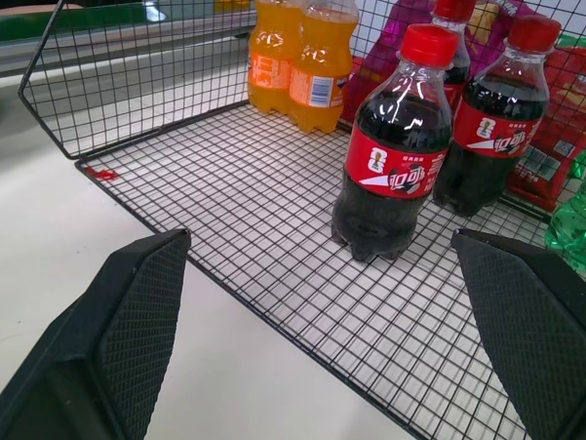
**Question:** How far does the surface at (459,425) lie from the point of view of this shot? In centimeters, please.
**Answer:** 20.2 cm

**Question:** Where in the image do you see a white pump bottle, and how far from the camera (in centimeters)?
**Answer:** not found

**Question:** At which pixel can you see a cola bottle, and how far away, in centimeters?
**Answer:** (399,140), 22.1 cm

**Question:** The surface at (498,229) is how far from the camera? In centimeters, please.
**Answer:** 34.1 cm

